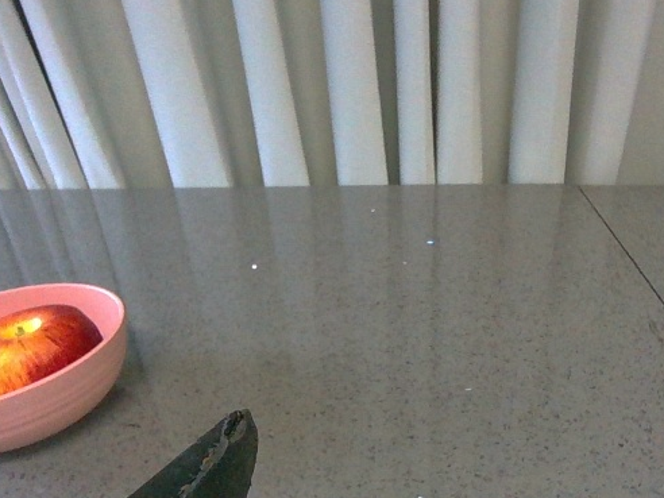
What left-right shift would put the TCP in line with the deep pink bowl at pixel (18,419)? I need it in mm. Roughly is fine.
222 millimetres to the left.

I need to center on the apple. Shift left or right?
Left.

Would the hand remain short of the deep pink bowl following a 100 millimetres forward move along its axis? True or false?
True.

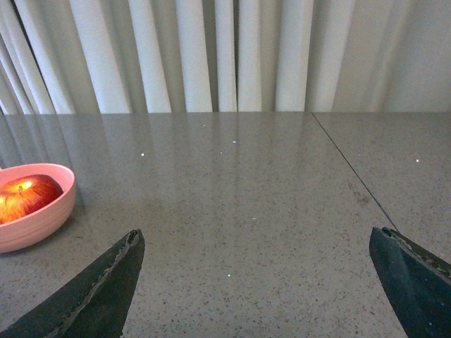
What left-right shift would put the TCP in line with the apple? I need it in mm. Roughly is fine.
234 millimetres to the left.

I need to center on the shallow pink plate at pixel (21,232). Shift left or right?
Left.

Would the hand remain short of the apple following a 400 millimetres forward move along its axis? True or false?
False.

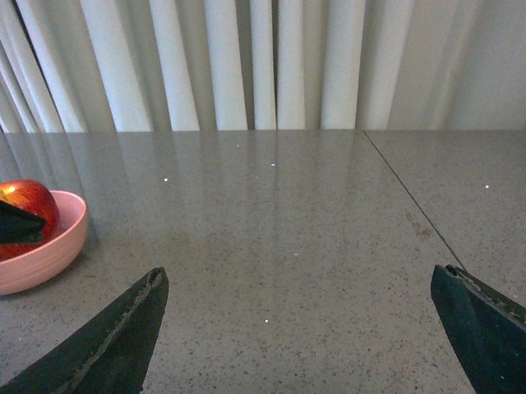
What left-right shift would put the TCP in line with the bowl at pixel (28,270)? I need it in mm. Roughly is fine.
218 millimetres to the left.

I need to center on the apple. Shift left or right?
Left.

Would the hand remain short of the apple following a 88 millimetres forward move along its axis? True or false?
True.

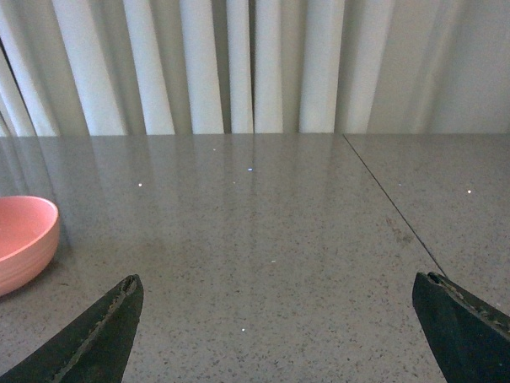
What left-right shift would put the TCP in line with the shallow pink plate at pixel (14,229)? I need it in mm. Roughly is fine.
269 millimetres to the left.

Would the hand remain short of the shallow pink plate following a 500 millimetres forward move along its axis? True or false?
False.

